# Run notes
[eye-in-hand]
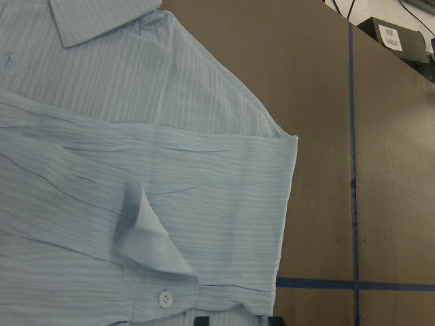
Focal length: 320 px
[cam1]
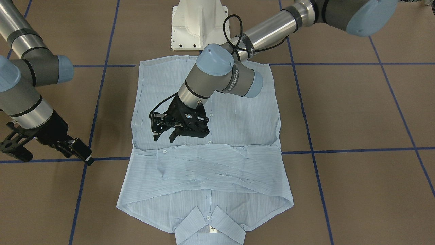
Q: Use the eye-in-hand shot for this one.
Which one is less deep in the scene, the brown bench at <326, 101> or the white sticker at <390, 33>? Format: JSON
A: {"answer": "brown bench"}
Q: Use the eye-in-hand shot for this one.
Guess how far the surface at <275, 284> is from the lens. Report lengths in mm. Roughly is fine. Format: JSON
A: {"answer_mm": 309}
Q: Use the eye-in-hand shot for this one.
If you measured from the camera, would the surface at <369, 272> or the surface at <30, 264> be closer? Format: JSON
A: {"answer": "surface at <30, 264>"}
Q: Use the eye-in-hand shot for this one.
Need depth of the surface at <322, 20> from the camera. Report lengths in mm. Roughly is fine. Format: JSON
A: {"answer_mm": 468}
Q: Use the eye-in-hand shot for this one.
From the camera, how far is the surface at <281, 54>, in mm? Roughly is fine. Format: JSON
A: {"answer_mm": 400}
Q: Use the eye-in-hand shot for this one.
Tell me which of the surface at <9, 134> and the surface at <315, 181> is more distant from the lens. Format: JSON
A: {"answer": "surface at <315, 181>"}
